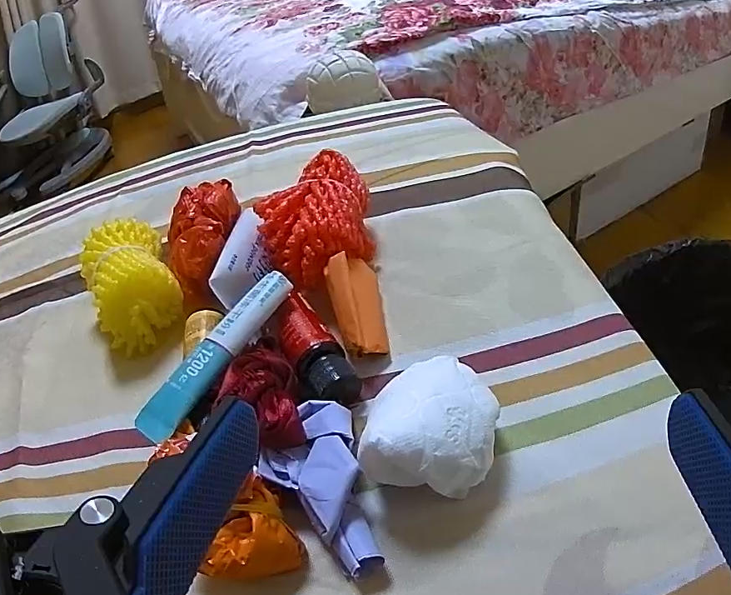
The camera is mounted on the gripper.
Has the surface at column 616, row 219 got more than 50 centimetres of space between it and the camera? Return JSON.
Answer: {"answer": true}
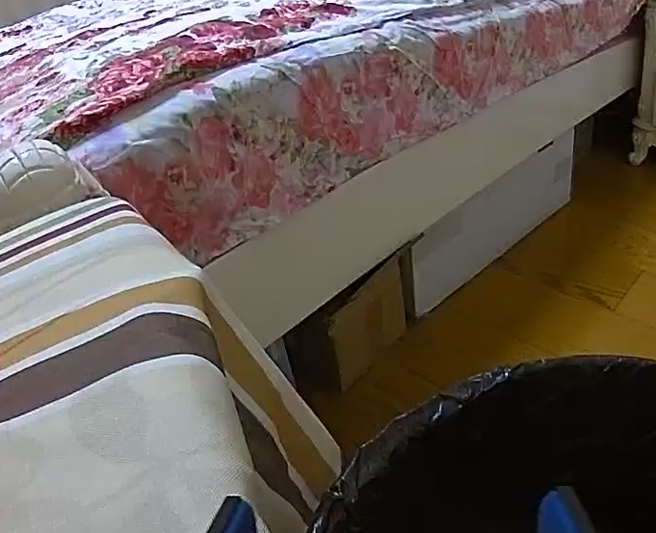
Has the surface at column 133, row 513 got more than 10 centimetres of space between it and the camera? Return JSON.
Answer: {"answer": true}
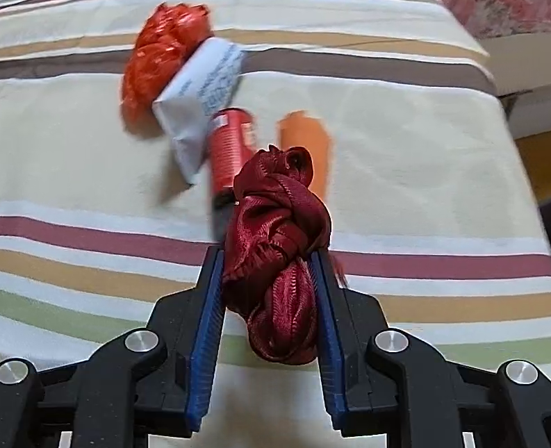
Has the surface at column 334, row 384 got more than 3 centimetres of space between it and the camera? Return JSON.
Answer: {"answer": true}
